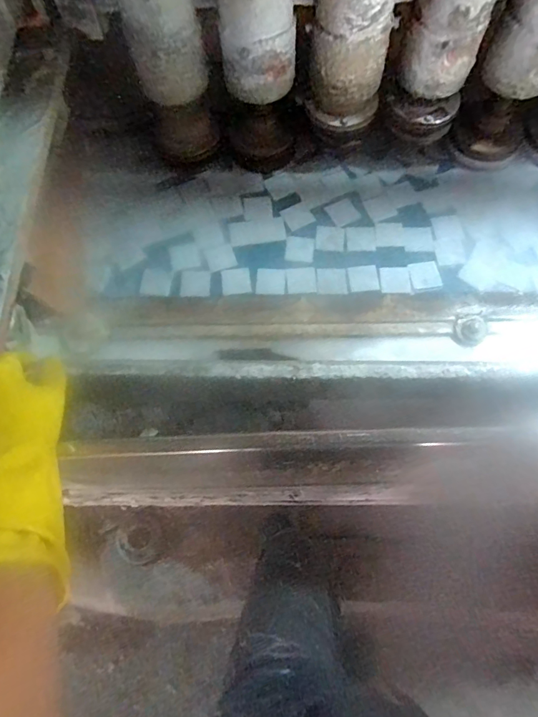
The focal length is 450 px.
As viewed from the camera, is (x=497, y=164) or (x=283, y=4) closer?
(x=283, y=4)

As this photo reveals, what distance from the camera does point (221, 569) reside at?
106.2cm

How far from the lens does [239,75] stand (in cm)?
62.6

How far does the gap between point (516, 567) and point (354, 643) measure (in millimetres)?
419

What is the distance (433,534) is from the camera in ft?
3.668

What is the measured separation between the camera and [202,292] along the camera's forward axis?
0.726m

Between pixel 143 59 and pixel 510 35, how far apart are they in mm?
493

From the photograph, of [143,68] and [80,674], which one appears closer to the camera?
[143,68]

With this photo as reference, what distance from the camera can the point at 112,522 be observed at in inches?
41.76

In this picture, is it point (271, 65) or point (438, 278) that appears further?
point (438, 278)

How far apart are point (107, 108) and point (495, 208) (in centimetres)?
65.9

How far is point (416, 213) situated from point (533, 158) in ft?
0.813

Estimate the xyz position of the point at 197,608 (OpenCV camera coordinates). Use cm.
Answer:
(-16.3, 57.0, 103.3)

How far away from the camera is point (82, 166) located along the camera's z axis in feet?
2.481

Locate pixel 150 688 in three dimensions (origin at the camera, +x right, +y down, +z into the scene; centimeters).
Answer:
(-27.1, 75.2, 103.3)

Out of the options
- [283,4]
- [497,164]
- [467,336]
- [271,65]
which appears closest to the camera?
[283,4]

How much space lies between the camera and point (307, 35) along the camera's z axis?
0.612m

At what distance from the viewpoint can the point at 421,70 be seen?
627 millimetres

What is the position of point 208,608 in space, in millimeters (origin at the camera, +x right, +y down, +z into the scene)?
(-138, 572, 1036)

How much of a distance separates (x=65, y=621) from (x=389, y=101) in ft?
4.031

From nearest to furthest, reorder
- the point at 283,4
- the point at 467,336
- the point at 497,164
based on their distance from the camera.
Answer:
the point at 283,4 < the point at 467,336 < the point at 497,164

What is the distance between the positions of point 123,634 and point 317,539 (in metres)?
0.508

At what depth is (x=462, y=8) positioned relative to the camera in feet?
1.797
